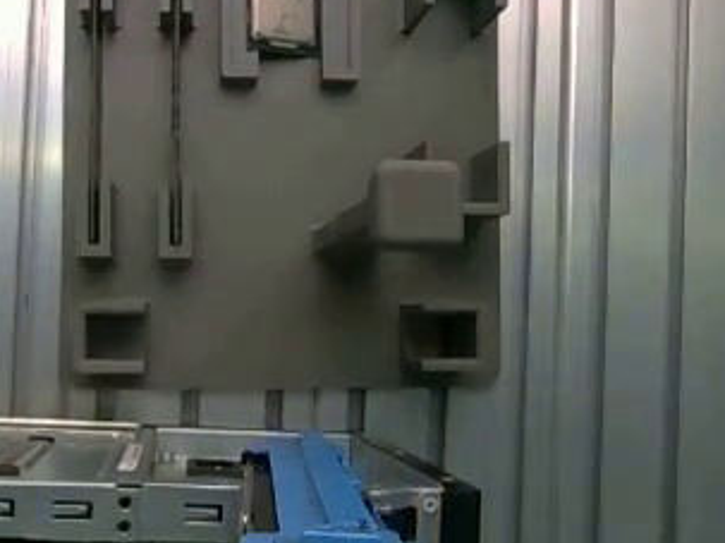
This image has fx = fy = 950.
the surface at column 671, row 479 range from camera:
48.6 centimetres
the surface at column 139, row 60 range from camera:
43.9 centimetres
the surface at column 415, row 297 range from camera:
45.7 centimetres
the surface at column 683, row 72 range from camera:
50.2 centimetres
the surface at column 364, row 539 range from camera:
13.0 centimetres
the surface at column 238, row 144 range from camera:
44.4 centimetres
